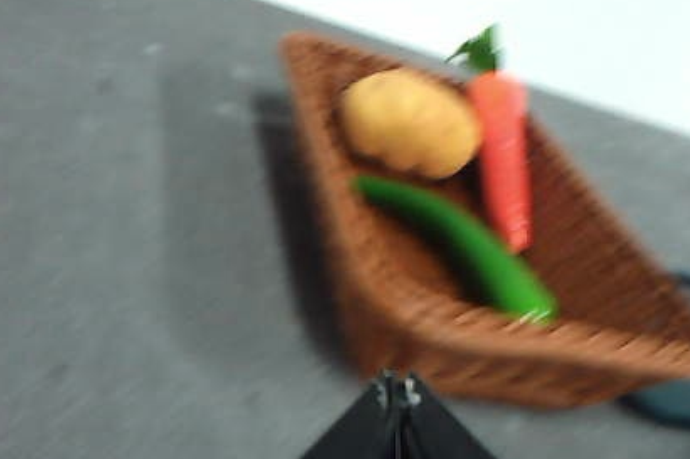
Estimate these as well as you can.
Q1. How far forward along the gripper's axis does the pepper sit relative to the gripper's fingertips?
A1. Approx. 0.268 m.

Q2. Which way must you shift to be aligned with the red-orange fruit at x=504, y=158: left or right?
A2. Right.

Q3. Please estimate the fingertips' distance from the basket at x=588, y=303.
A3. Approx. 0.311 m.

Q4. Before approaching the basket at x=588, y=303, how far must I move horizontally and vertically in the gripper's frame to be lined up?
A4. Right 0.106 m, down 0.108 m.

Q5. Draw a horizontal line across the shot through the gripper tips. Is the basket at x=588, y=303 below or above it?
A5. Above.

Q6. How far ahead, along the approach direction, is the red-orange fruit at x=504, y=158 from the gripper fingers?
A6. Approx. 0.362 m.

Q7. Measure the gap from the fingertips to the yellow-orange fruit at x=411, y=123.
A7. Approx. 0.347 m.

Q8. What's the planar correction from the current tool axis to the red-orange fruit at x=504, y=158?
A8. Right 0.068 m, down 0.048 m.

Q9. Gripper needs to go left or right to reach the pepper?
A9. Right.

